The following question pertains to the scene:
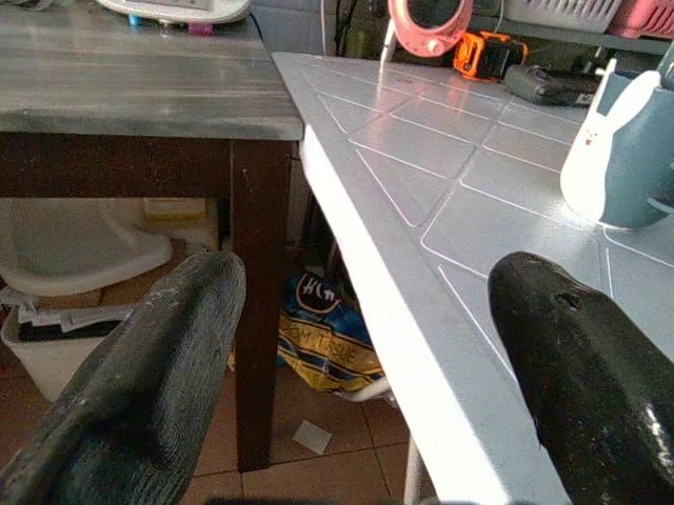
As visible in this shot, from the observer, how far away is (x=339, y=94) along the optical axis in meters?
0.49

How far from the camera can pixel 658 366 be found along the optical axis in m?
0.06

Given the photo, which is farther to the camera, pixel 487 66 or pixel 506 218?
pixel 487 66

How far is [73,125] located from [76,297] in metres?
0.53

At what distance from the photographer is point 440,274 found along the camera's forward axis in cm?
22.5

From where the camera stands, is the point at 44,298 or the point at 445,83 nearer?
the point at 445,83

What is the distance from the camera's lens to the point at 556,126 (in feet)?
1.66

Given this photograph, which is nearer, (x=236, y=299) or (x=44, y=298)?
(x=236, y=299)

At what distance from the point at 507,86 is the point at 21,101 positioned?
23.05 inches

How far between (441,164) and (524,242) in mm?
114

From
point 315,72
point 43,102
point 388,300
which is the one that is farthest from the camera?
point 315,72

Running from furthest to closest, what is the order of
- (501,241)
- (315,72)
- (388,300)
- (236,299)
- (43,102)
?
1. (315,72)
2. (43,102)
3. (501,241)
4. (388,300)
5. (236,299)

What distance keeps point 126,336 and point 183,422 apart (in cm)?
1.6

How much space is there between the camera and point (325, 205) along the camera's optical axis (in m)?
0.33

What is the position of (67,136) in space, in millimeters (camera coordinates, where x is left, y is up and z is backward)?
(227, 97, -354)

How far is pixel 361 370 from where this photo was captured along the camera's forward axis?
0.78 m

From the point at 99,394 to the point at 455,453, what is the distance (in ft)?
0.45

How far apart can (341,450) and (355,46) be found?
81.7 centimetres

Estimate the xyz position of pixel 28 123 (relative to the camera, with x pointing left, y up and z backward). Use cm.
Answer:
(24.0, 10.0, -32.8)

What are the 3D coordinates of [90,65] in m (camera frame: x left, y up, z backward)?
(0.257, 0.193, -0.437)

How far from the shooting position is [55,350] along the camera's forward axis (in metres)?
0.76

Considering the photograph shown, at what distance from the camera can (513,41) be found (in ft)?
2.09

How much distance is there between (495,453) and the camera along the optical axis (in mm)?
143
